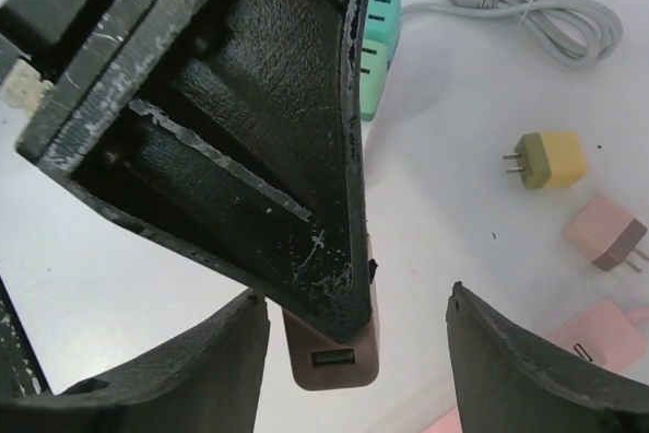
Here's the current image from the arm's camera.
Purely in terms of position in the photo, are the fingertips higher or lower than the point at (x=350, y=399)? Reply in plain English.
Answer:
In the photo, the fingertips appear higher than the point at (x=350, y=399).
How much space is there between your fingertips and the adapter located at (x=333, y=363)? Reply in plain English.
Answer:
Approximately 2.4 cm.
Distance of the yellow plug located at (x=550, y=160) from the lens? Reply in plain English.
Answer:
36.7 cm from the camera.
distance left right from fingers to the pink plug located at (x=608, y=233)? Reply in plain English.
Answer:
18.4 cm to the right.
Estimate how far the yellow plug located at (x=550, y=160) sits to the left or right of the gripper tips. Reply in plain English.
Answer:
Best guess: 14.8 cm to the right.
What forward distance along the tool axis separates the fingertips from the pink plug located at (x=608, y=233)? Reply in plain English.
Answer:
Roughly 14.2 cm.
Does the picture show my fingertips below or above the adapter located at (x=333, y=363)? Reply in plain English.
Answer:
In the picture, the fingertips are above the adapter located at (x=333, y=363).
